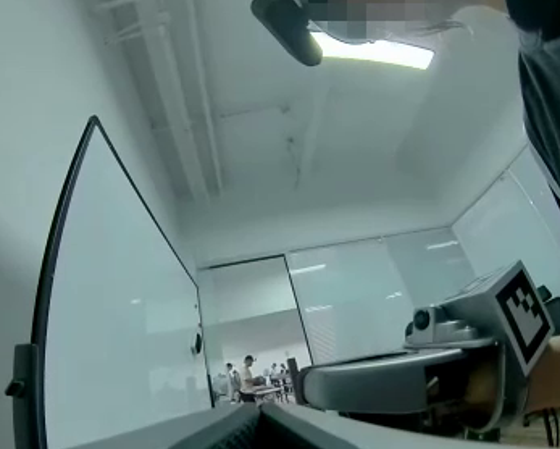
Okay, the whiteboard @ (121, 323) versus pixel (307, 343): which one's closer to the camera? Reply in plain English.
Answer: The whiteboard @ (121, 323), I think.
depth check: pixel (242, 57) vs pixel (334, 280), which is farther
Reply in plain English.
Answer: Pixel (334, 280).
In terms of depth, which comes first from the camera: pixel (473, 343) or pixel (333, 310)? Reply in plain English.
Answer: Pretty sure it's pixel (473, 343).
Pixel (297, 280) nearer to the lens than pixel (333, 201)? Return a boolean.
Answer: True
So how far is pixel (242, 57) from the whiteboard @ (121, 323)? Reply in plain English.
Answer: Close to 5.5 feet.
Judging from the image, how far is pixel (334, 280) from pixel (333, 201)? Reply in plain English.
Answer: Somewhere around 2.8 feet.
